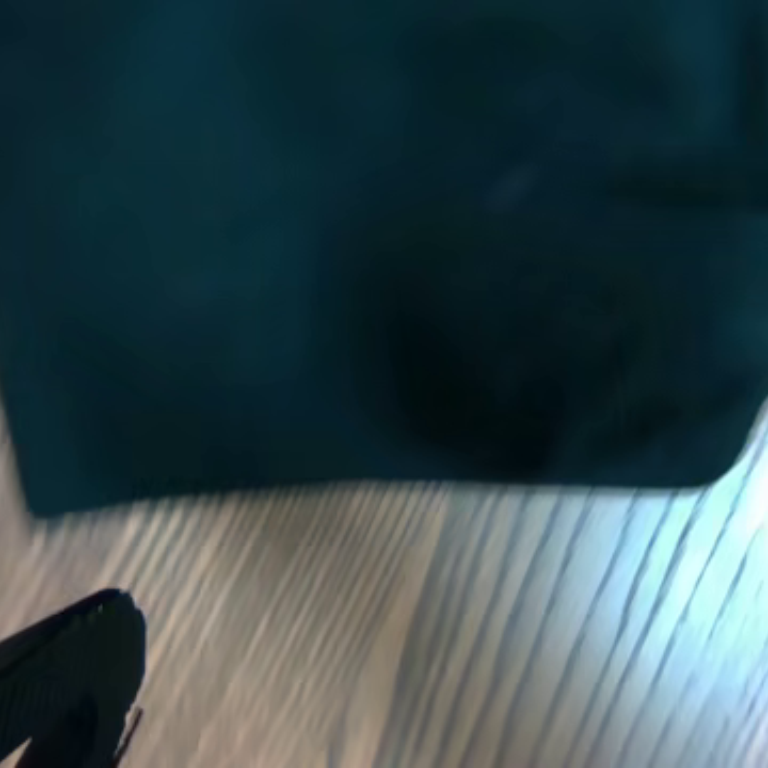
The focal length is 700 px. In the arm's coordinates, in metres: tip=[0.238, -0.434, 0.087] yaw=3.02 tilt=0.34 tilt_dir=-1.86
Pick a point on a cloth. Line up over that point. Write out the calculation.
Cloth: at (400, 237)
Where the gripper would land: (452, 471)
Offset right in the picture ≈ -0.013 m
Offset up in the picture ≈ 0.061 m
Picture right, in the arm's axes = (cos(yaw), sin(yaw)) = (cos(3.02), sin(3.02)) = (-0.993, 0.121)
Picture up, in the arm's axes = (-sin(yaw), cos(yaw)) = (-0.121, -0.993)
Move = offset right · picture right + offset up · picture up = -0.013 · (-0.993, 0.121) + 0.061 · (-0.121, -0.993) = (0.006, -0.062) m
New position = tip + move = (0.238, -0.434) + (0.006, -0.062) = (0.244, -0.496) m
Length of the move = √(0.006² + (-0.062)²) = 0.062 m
Lined up before the move (within 0.02 m)? 0.062 ≥ 0.02, so no
